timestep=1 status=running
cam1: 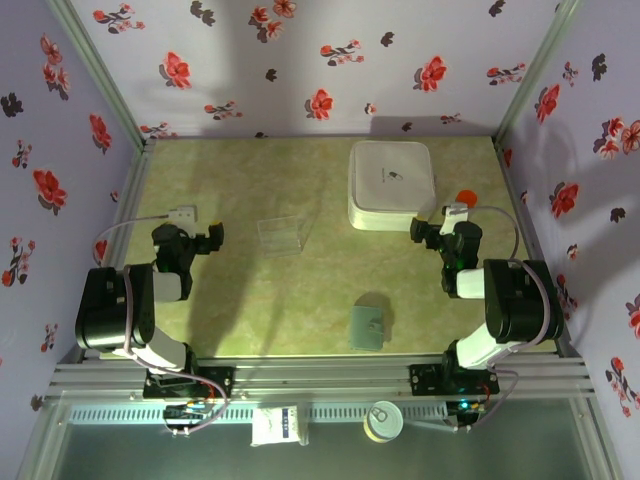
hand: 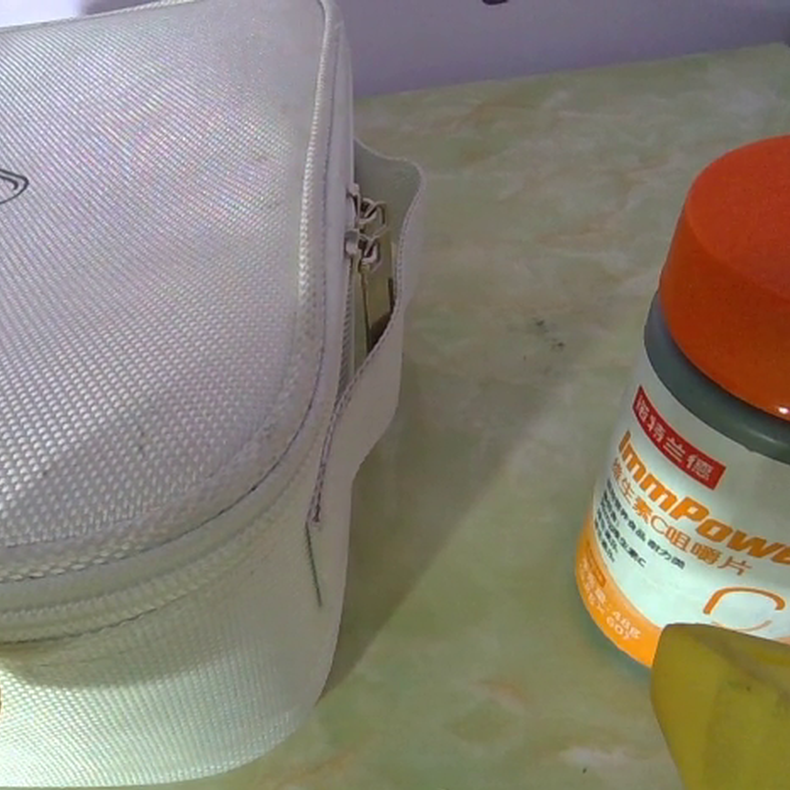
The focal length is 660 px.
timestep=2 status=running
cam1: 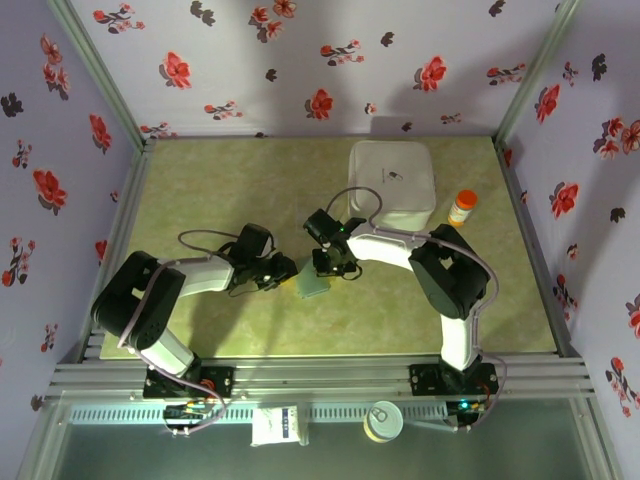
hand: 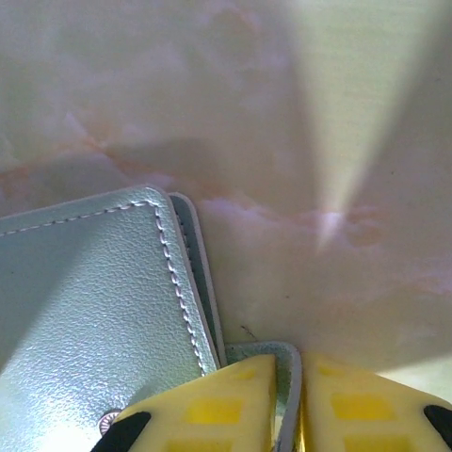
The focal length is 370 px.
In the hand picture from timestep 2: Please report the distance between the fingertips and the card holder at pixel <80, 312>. 5.5 centimeters.
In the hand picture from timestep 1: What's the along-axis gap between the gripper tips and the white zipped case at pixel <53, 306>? 5.3 centimeters.
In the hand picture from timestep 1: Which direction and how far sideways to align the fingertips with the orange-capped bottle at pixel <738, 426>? 6.3 centimeters to the right.
